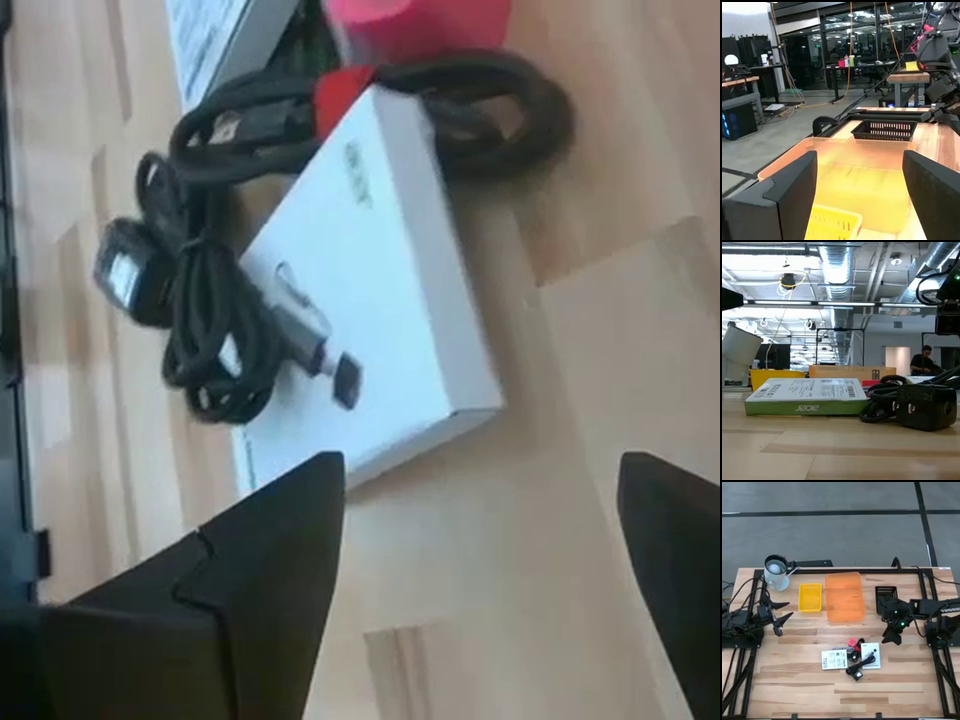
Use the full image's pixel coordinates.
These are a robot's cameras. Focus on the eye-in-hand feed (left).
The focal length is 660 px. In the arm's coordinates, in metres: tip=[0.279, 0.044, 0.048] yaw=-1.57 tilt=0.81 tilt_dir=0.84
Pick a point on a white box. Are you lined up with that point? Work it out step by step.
White box: pixel (383, 282)
Where the gripper would land if it went straight down: (627, 472)
Error right in the picture ≈ -0.038 m
Error up in the picture ≈ 0.043 m
Picture right, in the arm's axes = (cos(yaw), sin(yaw)) = (cos(-1.57), sin(-1.57)) = (0.001, -1.000)
Picture up, in the arm's axes = (-sin(yaw), cos(yaw)) = (1.000, 0.001)
Move = error right × picture right + error up × picture up = -0.038 × (0.001, -1.000) + 0.043 × (1.000, 0.001) = (0.043, 0.038) m
New position = tip + move = (0.279, 0.044) + (0.043, 0.038) = (0.322, 0.082) m
Length of the move = √(0.043² + 0.038²) = 0.057 m
Lined up (within 0.02 m)? 0.057 ≥ 0.02, so no
